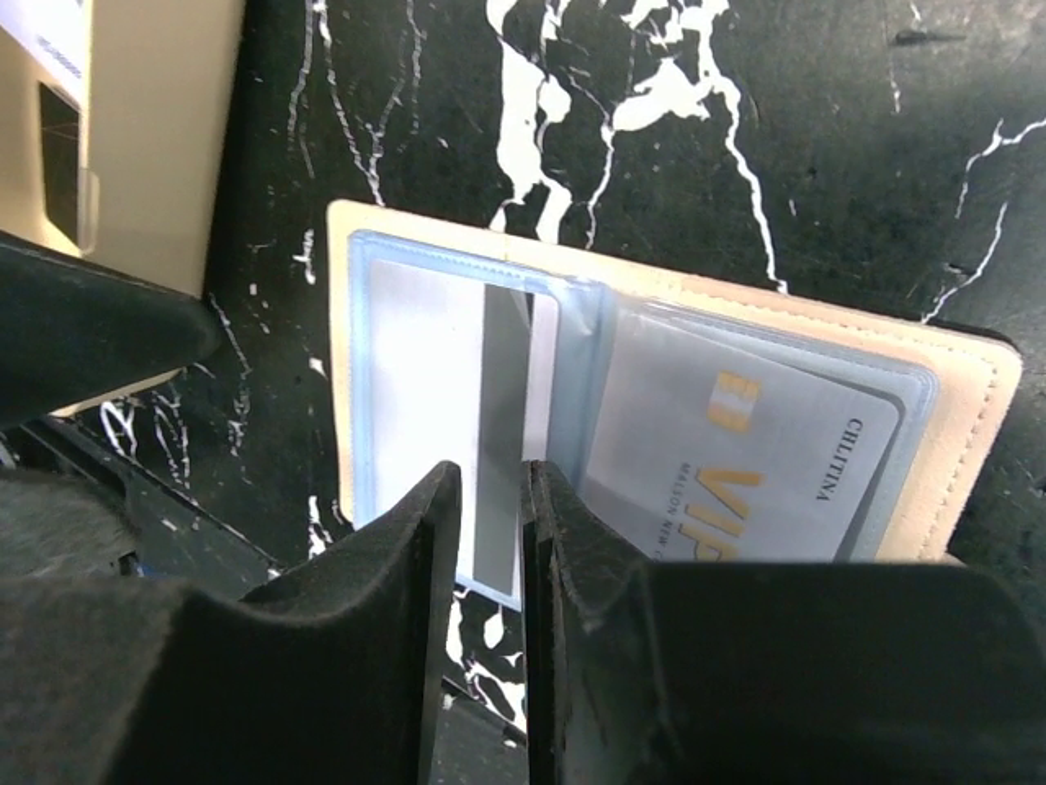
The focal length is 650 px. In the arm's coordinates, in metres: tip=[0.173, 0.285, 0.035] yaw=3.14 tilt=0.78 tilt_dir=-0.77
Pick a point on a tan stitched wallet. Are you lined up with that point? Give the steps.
Tan stitched wallet: pixel (974, 368)
Spot straight below the gripper: (523, 449)
Offset right in the image: about 0.087 m
Offset up in the image: about 0.036 m
Image right, in the arm's axes = (cos(yaw), sin(yaw)) = (cos(3.14), sin(3.14)) = (-1.000, 0.002)
Image up, in the arm's axes = (-sin(yaw), cos(yaw)) = (-0.002, -1.000)
Move = offset right * image right + offset up * image up = 0.087 * (-1.000, 0.002) + 0.036 * (-0.002, -1.000) = (-0.087, -0.036) m
Target = tip + move = (0.173, 0.285) + (-0.087, -0.036) = (0.086, 0.249) m
Length of the move = sqrt((-0.087)^2 + (-0.036)^2) = 0.094 m
Lined up (within 0.02 m)? 0.094 >= 0.02, so no
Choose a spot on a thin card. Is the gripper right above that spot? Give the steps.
Thin card: pixel (728, 457)
Spot straight below the gripper: (523, 449)
Offset right in the image: about 0.050 m
Offset up in the image: about 0.012 m
Image right, in the arm's axes = (cos(yaw), sin(yaw)) = (cos(3.14), sin(3.14)) = (-1.000, 0.002)
Image up, in the arm's axes = (-sin(yaw), cos(yaw)) = (-0.002, -1.000)
Move = offset right * image right + offset up * image up = 0.050 * (-1.000, 0.002) + 0.012 * (-0.002, -1.000) = (-0.050, -0.012) m
Target = tip + move = (0.173, 0.285) + (-0.050, -0.012) = (0.123, 0.273) m
Length of the move = sqrt((-0.050)^2 + (-0.012)^2) = 0.051 m
Lined up (within 0.02 m)? 0.051 >= 0.02, so no
